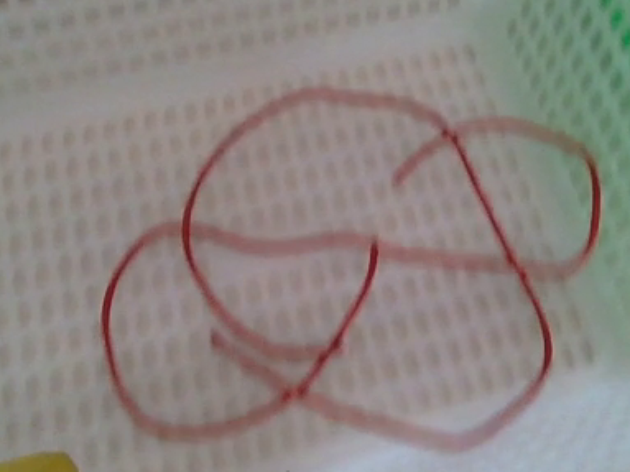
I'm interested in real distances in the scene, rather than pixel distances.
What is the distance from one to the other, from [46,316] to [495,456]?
0.625 ft

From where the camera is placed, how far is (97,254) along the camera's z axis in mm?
290

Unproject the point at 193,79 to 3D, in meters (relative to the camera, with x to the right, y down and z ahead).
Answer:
(-0.057, -0.074, 0.316)

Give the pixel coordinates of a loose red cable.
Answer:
(189, 222)

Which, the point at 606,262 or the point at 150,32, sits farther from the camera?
the point at 150,32

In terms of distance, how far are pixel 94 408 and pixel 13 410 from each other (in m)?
0.03

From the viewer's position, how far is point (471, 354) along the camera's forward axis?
0.27 m

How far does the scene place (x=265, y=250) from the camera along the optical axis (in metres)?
0.29

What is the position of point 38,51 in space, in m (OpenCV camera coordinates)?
(-0.120, -0.081, 0.296)

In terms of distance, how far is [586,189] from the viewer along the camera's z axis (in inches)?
10.76

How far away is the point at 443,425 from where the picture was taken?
0.26m

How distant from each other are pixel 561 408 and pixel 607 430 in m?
0.04

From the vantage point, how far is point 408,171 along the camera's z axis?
300 millimetres

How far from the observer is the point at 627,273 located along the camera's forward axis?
0.26 m

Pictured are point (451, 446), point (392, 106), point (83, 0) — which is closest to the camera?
point (451, 446)

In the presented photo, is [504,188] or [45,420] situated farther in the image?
[504,188]

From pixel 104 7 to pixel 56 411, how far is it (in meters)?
0.17

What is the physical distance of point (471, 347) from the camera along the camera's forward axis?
27.1 cm
